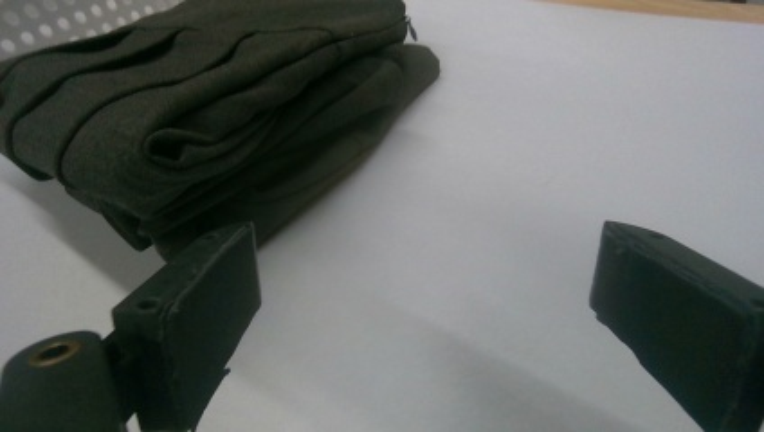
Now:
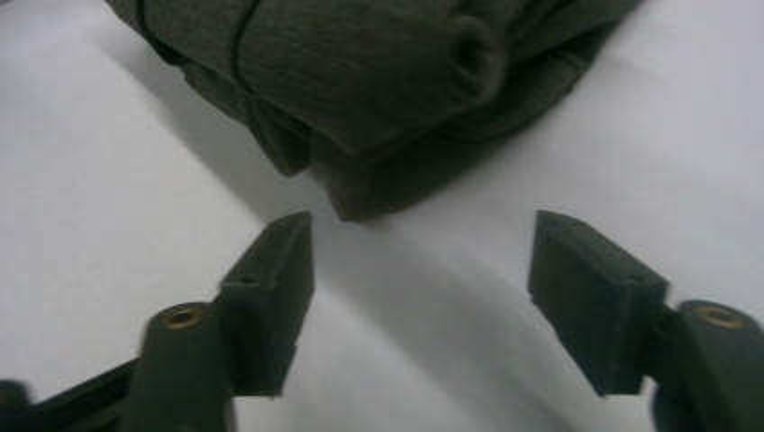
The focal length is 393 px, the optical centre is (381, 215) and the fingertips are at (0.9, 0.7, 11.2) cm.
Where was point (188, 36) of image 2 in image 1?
[35, 158]
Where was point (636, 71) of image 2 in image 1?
[419, 137]
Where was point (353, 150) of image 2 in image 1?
[144, 215]
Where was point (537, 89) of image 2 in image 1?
[323, 159]
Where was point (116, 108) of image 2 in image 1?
[4, 224]
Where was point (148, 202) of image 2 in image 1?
[27, 293]
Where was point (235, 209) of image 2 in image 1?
[103, 286]
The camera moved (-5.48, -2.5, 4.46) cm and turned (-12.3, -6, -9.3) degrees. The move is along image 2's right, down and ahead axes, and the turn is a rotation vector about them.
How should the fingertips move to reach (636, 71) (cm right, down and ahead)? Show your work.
Match in image 1: (419, 137)
Lens distortion: small
With the camera's turn undone = (419, 137) rotated by (12.3, 6, 9.3) degrees = (486, 53)
Disparity in x = 486 - 636 = -150 px
Pixels from centre = 486 - 381 = 105 px
Depth = (focal length * move right - pixels from centre * move ahead) / disparity = (393 * (-5.48) - 105 * 4.46) / (-150) = (-2153.64 - 468.3) / (-150) = -2621.94 / (-150) = 17.5 cm
Right of the camera: about 11.5 cm
Down from the camera: about -6.5 cm
Offset = (right, down, depth) - fingertips = (11.5, -6.5, 17.5) - (0.9, 0.7, 11.2) = (10.6, -7.2, 6.3) cm
Between the fingers? no
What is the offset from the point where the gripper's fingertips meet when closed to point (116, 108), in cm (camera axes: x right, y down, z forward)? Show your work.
Match in image 1: (4, 224)
Lens distortion: small
With the camera's turn undone = (4, 224) rotated by (12.3, 6, 9.3) degrees = (75, 87)
Disparity in x = 75 - 116 = -41 px
Pixels from centre = 75 - 381 = -306 px
Depth = (focal length * move right - pixels from centre * move ahead) / disparity = (393 * (-5.48) - (-306) * 4.46) / (-41) = (-2153.64 - (-1364.76)) / (-41) = -788.88 / (-41) = 19.2 cm
Right of the camera: about -13.1 cm
Down from the camera: about -5.3 cm
Offset = (right, down, depth) - fingertips = (-13.1, -5.3, 19.2) - (0.9, 0.7, 11.2) = (-14.0, -6.0, 8.0) cm
Between the fingers? no
